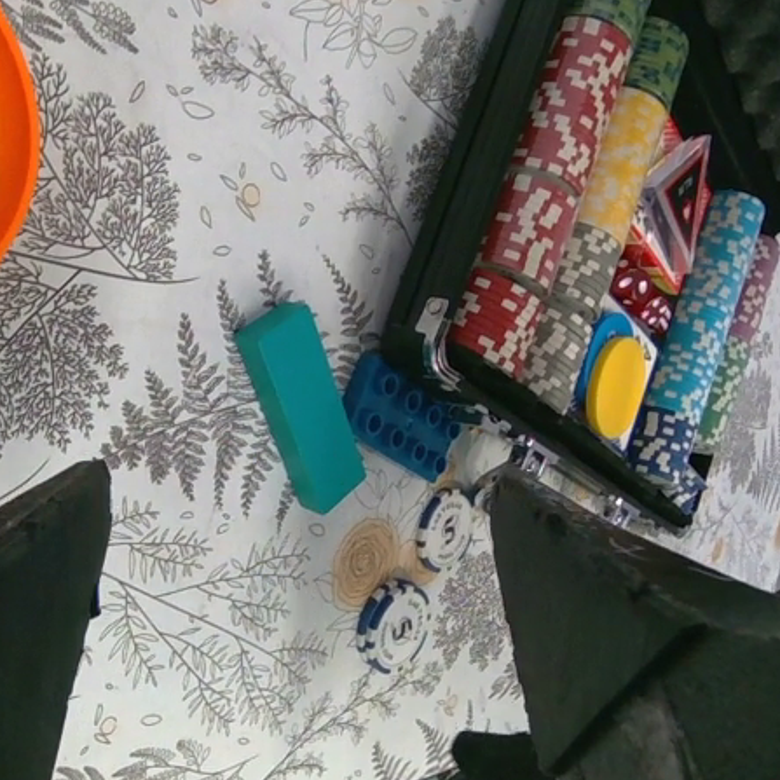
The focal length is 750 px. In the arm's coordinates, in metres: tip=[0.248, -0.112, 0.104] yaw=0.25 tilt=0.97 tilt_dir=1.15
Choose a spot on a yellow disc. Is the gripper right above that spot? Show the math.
Yellow disc: pixel (616, 386)
Where the gripper would land: (79, 404)
Error right in the picture ≈ 0.251 m
Error up in the picture ≈ -0.019 m, ignoring height (the point only appears above the landing spot because of the viewpoint)
Picture right, in the arm's axes = (cos(yaw), sin(yaw)) = (cos(0.25), sin(0.25)) = (0.969, 0.247)
Picture up, in the arm's axes = (-sin(yaw), cos(yaw)) = (-0.247, 0.969)
Move = error right × picture right + error up × picture up = 0.251 × (0.969, 0.247) + (-0.019) × (-0.247, 0.969) = (0.248, 0.044) m
New position = tip + move = (0.248, -0.112) + (0.248, 0.044) = (0.496, -0.068) m
Length of the move = √(0.248² + 0.044²) = 0.252 m
Lined up (within 0.02 m)? 0.252 ≥ 0.02, so no
